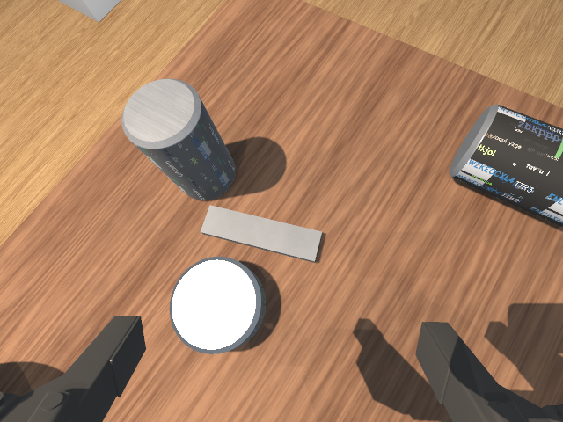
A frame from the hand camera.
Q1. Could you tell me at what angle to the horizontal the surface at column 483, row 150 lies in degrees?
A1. 42 deg

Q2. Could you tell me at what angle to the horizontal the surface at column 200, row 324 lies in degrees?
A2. 0 deg

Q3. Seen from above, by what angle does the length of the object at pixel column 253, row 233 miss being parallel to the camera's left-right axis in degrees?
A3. 16 deg

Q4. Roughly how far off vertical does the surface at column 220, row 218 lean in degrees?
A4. 90 deg

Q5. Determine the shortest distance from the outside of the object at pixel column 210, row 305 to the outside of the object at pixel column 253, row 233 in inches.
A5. 0.8 in

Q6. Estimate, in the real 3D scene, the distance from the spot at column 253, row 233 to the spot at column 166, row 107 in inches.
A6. 5.7 in

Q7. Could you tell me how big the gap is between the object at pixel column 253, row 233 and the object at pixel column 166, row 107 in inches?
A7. 0.3 in

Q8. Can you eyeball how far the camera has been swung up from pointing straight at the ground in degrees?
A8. 20 deg

